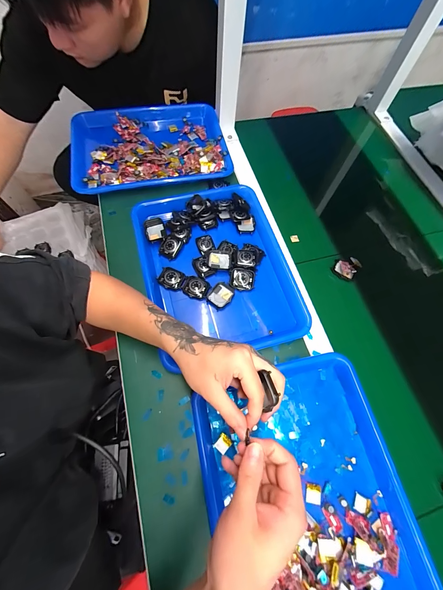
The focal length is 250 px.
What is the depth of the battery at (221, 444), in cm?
35.5
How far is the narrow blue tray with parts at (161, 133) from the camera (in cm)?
57.5
